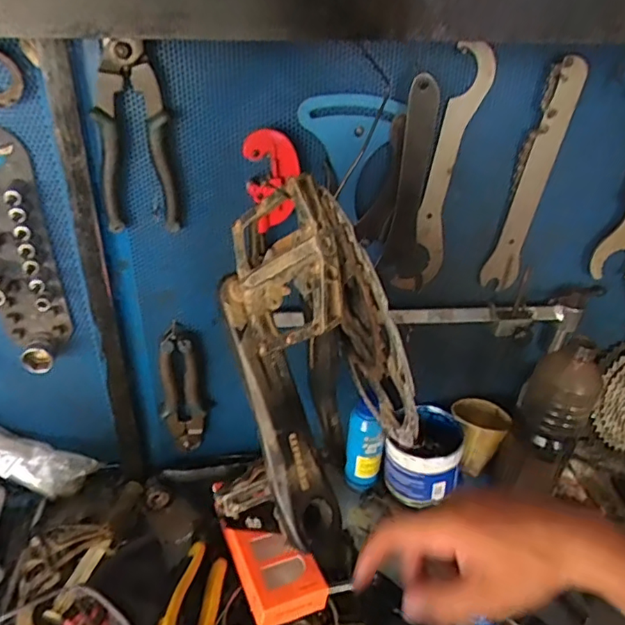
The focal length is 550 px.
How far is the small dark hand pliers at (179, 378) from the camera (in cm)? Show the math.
Edges: (179, 324), (184, 451)
Actual size parallel to the image plane ≈ 15.9 cm
Size in the image = sqrt((184 - 179)^2 + (451 - 324)^2) = 127 px
Depth = focal length * actual size / size in the image = 550 * 15.9 / 127 = 68.9 cm
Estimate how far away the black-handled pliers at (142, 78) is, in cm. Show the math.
Edges: (142, 40), (168, 230)
Actual size parallel to the image plane ≈ 18.2 cm
Size in the image = sqrt((168 - 142)^2 + (230 - 40)^2) = 192 px
Depth = focal length * actual size / size in the image = 550 * 18.2 / 192 = 52.1 cm
